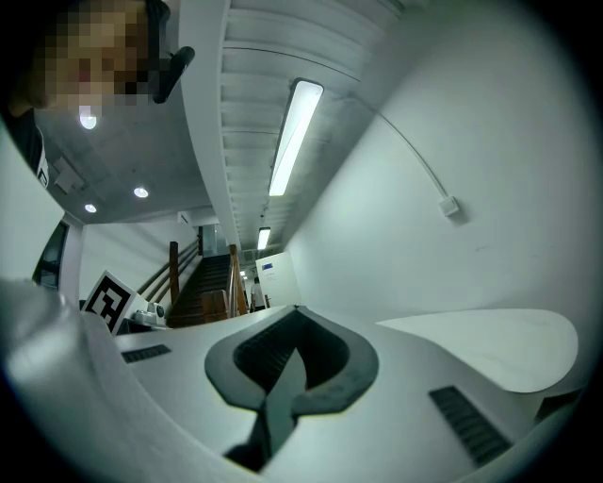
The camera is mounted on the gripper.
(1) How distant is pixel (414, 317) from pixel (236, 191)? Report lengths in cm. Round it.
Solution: 236 centimeters
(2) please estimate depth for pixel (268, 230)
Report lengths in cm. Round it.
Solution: 254 centimeters
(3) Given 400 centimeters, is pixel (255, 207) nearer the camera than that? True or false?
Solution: true
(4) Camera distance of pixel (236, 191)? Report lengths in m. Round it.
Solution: 1.87 meters
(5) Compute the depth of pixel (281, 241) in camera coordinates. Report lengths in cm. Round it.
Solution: 393 centimeters
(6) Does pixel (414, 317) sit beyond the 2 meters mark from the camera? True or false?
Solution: false
